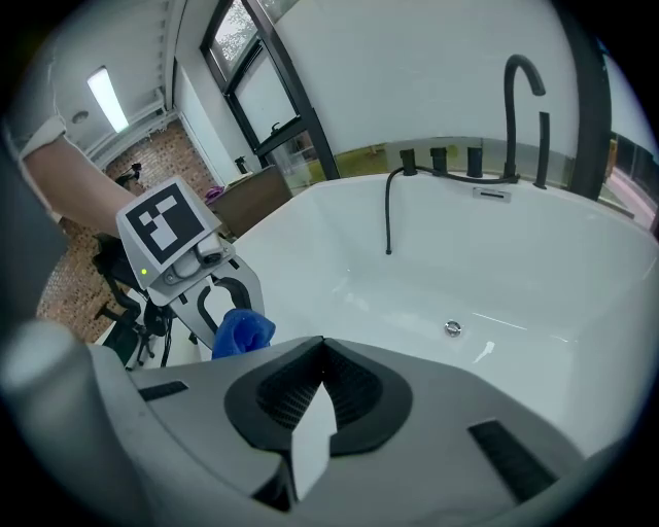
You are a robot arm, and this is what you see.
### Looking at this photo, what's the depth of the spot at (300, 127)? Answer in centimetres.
99.2 centimetres

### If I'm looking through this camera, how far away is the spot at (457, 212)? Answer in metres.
0.370 metres

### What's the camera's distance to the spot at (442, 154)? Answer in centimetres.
32.7 centimetres

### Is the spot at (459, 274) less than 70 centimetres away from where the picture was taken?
yep

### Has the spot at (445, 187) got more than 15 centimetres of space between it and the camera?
yep

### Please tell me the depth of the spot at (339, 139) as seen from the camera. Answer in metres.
0.948 metres

